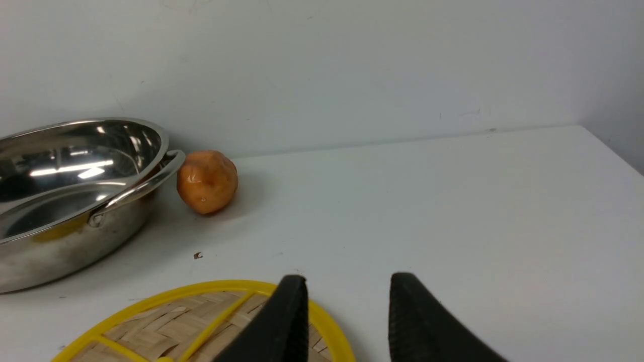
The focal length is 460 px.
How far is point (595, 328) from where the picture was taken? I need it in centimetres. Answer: 28.5 centimetres
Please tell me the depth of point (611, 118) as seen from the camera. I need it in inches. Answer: 20.5 inches
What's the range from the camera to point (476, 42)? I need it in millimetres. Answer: 479 millimetres
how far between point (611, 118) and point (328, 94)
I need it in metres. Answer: 0.323 metres
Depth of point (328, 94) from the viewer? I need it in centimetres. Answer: 51.7 centimetres
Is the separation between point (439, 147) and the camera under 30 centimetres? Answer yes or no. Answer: no
